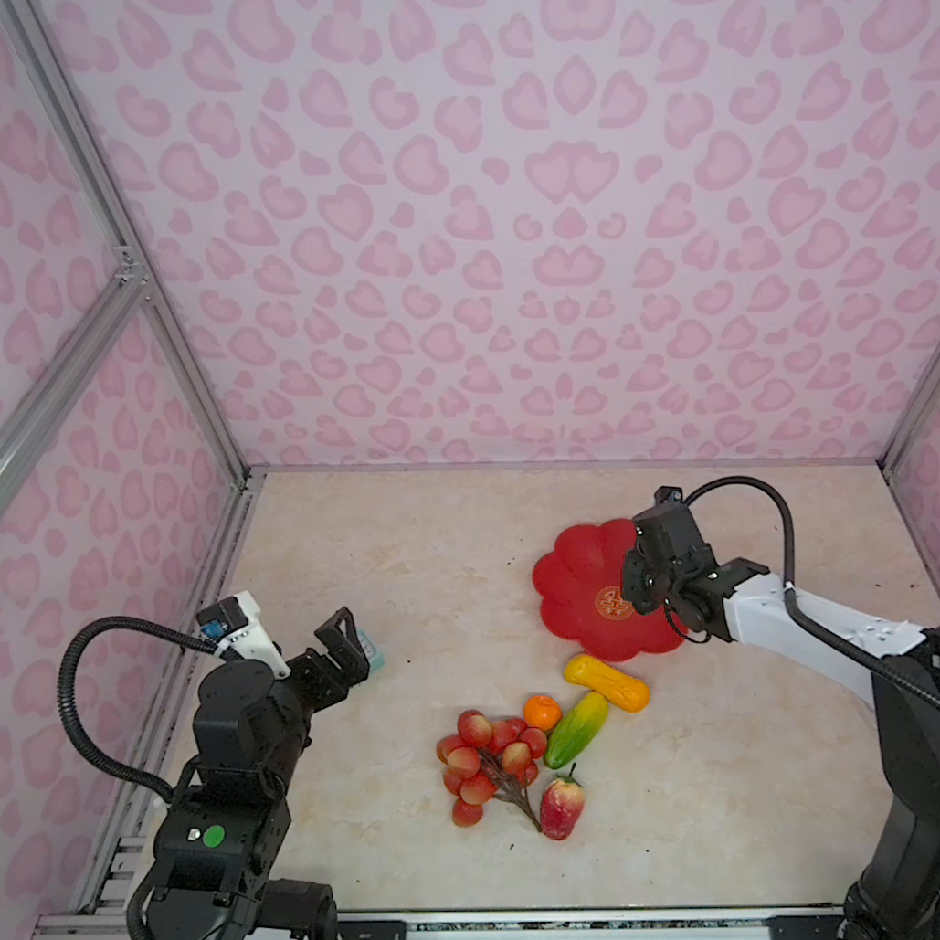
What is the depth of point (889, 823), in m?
0.587
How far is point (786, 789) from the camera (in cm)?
87.7
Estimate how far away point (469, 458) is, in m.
1.261
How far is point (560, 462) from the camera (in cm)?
126.8
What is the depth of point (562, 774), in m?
0.852
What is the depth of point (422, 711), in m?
0.935
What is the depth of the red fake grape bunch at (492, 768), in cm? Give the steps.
Real size ≈ 11.5 cm
Edges: (446, 768), (537, 768)
Size in the image = 537 - 446 = 91 px
Focal length ≈ 680 px
Distance from the camera = focal length × real size / size in the image = 680 × 11.5 / 91 = 85.9 cm
